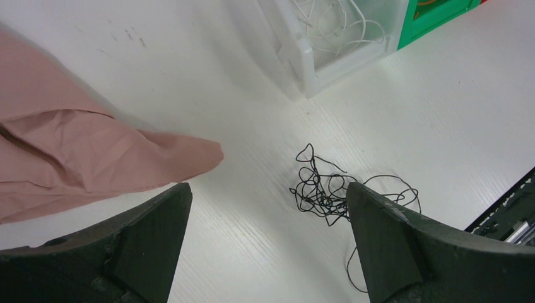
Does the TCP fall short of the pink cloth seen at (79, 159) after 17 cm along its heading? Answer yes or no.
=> No
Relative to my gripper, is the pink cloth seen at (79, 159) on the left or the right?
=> Left, I think.
